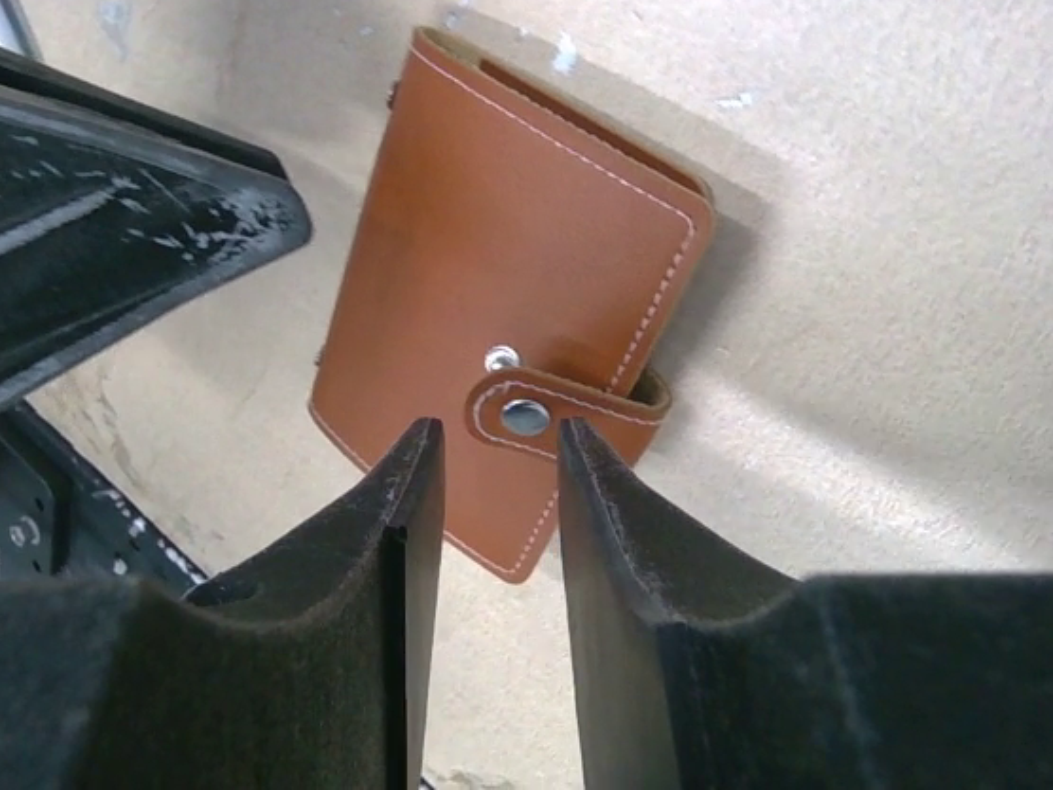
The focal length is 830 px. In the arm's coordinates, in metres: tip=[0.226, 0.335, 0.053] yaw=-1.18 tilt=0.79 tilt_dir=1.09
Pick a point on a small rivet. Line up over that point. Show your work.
Small rivet: at (523, 415)
Spot straight below the gripper: (544, 405)
Offset right in the picture ≈ -0.005 m
Offset up in the picture ≈ -0.003 m
Picture right, in the arm's axes = (cos(yaw), sin(yaw)) = (cos(-1.18), sin(-1.18)) = (0.381, -0.925)
Picture up, in the arm's axes = (-sin(yaw), cos(yaw)) = (0.925, 0.381)
Move = offset right × picture right + offset up × picture up = -0.005 × (0.381, -0.925) + (-0.003) × (0.925, 0.381) = (-0.005, 0.003) m
New position = tip + move = (0.226, 0.335) + (-0.005, 0.003) = (0.221, 0.338) m
Length of the move = √((-0.005)² + 0.003²) = 0.006 m
Already lined up (within 0.02 m)? 0.006 < 0.02, so yes
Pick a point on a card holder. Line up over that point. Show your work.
Card holder: at (535, 222)
Spot straight below the gripper: (544, 405)
Offset right in the picture ≈ -0.009 m
Offset up in the picture ≈ 0.034 m
Picture right, in the arm's axes = (cos(yaw), sin(yaw)) = (cos(-1.18), sin(-1.18)) = (0.381, -0.925)
Picture up, in the arm's axes = (-sin(yaw), cos(yaw)) = (0.925, 0.381)
Move = offset right × picture right + offset up × picture up = -0.009 × (0.381, -0.925) + 0.034 × (0.925, 0.381) = (0.028, 0.021) m
New position = tip + move = (0.226, 0.335) + (0.028, 0.021) = (0.254, 0.356) m
Length of the move = √(0.028² + 0.021²) = 0.035 m
Already lined up (within 0.02 m)? 0.035 ≥ 0.02, so no
